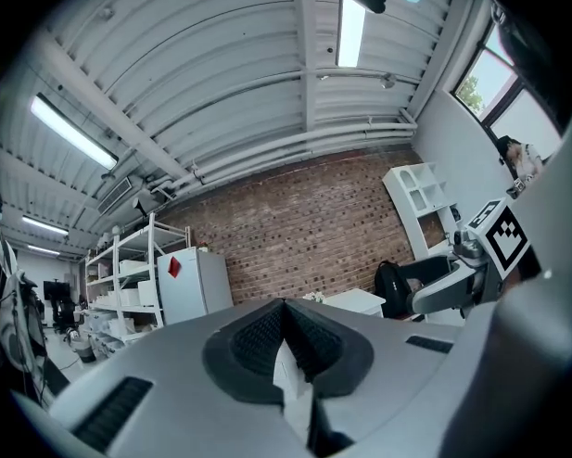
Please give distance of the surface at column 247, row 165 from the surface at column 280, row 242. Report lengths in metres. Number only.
1.07
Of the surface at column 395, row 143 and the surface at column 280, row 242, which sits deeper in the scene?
surface at column 395, row 143
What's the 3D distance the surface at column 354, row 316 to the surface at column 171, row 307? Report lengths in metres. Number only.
1.58
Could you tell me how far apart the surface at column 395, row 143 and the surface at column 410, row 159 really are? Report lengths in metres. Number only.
0.41
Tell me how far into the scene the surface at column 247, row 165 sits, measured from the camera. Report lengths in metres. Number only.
1.69
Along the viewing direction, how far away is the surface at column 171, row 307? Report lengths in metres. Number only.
0.98
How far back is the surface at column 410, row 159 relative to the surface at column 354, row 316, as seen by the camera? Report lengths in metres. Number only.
1.74
